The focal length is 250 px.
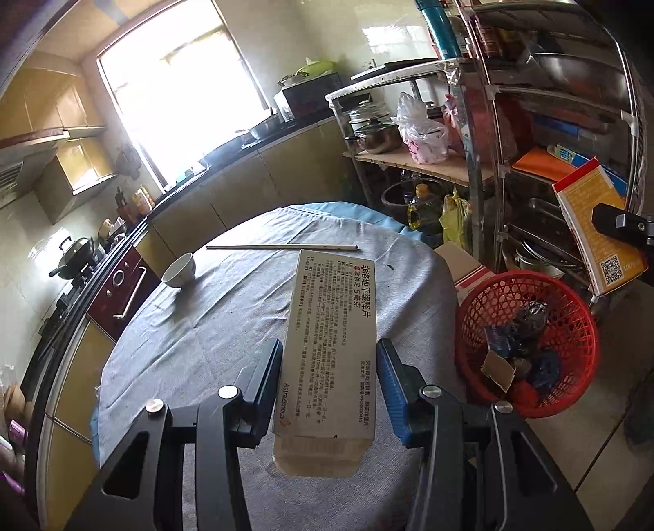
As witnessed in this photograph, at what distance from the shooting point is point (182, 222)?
143.5cm

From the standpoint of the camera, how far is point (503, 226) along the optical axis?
524 millimetres

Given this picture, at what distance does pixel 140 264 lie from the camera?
1.064 m

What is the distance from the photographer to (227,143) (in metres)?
1.397

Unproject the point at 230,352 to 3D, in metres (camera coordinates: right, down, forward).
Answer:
(-0.155, 0.115, 0.375)

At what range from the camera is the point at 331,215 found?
0.573 meters

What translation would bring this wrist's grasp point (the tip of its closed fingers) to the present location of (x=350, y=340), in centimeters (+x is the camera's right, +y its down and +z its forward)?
(1.2, -0.7, -1.2)

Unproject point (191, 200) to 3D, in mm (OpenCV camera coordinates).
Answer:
(-870, -522, 1390)

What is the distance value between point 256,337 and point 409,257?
263 mm

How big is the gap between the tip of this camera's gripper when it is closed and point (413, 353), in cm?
16.6

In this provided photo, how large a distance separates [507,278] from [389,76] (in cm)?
57.2

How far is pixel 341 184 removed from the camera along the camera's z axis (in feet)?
5.366

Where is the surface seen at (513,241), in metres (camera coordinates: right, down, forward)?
(0.488, -0.105, 0.518)

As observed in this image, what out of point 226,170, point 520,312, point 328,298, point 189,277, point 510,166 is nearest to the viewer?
point 328,298

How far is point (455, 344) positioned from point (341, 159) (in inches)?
60.88

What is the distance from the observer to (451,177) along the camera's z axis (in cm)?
54.9

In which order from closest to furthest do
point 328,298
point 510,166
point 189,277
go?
point 328,298
point 510,166
point 189,277

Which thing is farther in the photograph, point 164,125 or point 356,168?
point 164,125

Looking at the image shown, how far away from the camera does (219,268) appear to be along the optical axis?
61.0 centimetres

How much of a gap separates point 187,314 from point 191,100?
79.45 inches

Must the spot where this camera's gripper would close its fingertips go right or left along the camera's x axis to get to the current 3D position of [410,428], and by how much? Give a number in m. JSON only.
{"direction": "right", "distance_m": 0.027}

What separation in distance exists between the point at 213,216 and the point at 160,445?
5.460 feet

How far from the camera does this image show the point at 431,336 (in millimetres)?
262

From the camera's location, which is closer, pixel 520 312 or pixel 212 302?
pixel 520 312

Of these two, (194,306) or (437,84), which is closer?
(194,306)

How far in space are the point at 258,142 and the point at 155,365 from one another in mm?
1420

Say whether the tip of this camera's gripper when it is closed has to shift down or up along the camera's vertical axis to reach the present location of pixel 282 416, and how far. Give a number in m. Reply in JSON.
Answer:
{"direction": "down", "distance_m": 0.024}
